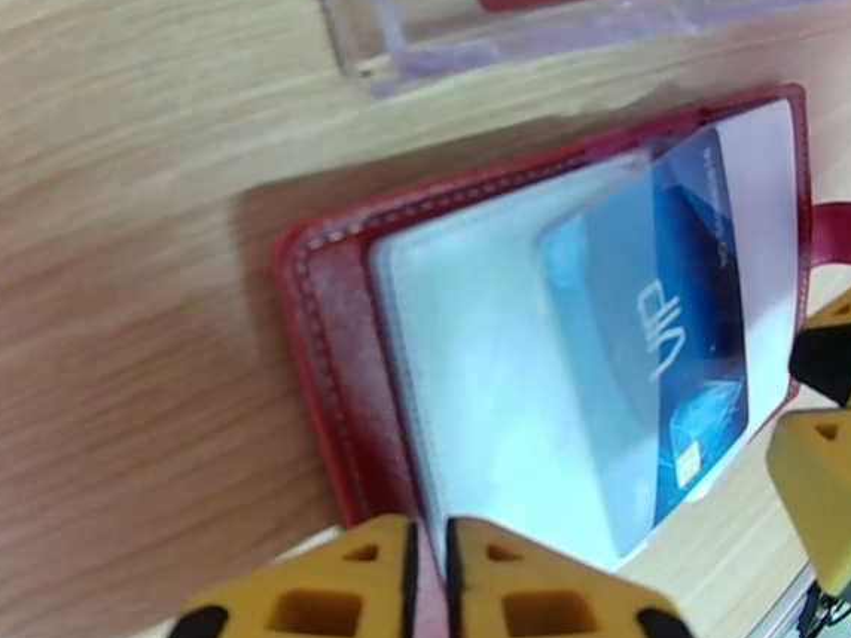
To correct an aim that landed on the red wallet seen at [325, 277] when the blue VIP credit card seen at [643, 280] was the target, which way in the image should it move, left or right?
right
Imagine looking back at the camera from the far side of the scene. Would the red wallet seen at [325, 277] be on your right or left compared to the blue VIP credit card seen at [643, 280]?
right
